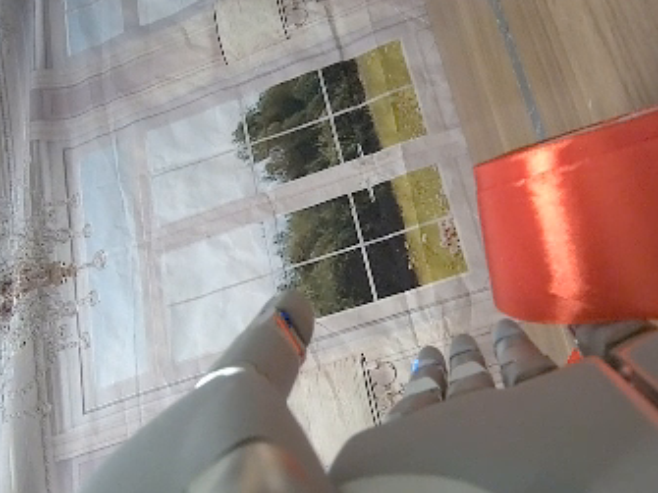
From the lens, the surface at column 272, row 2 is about 74 cm away.
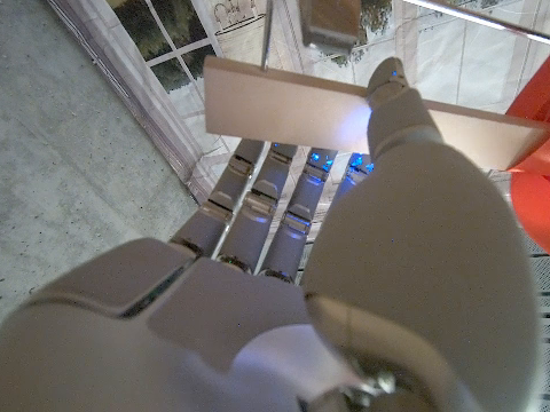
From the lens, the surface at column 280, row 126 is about 13 cm away.
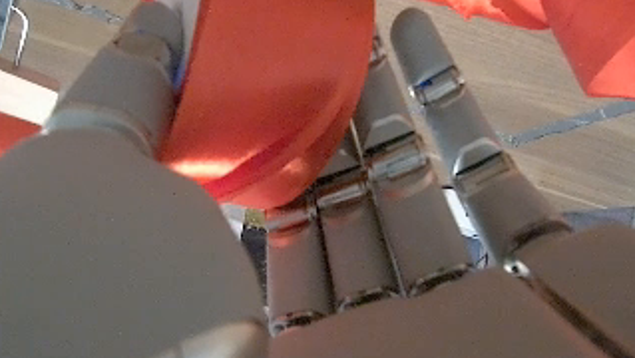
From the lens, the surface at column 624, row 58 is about 26 cm away.
